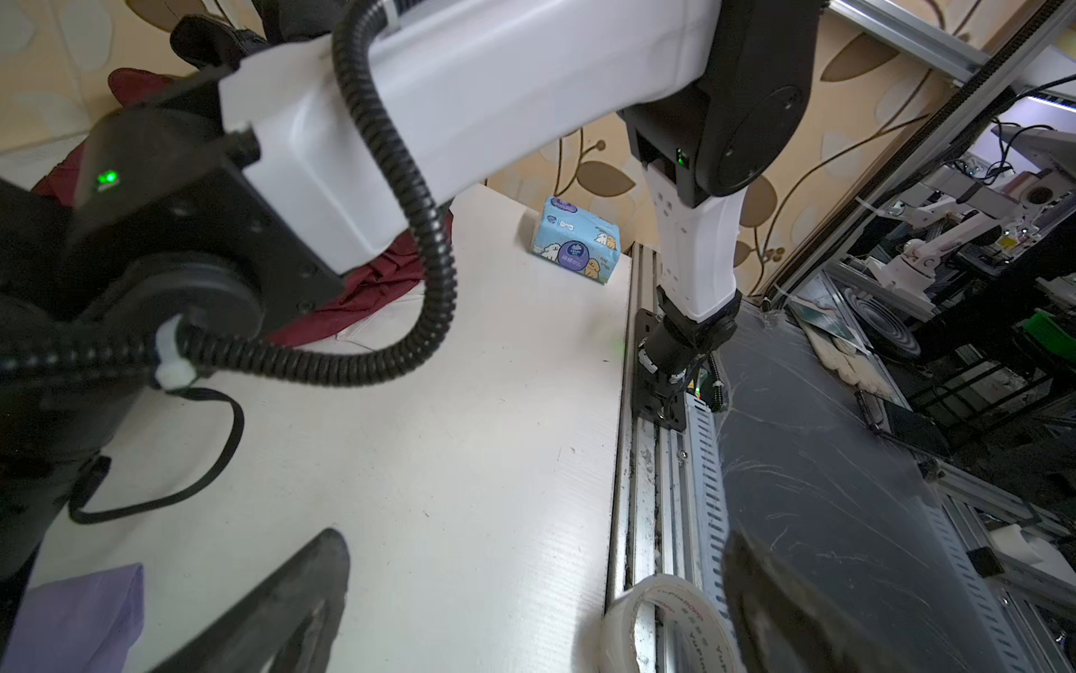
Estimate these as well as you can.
Input: Suppose the lavender cloth at (98, 634) gets nudged to the left in the picture; would it end up more centred?
Output: no
Input: Suppose the image is mirrored so that its left and right trade places. Is the lavender cloth at (98, 634) then on the right or left side?
Output: right
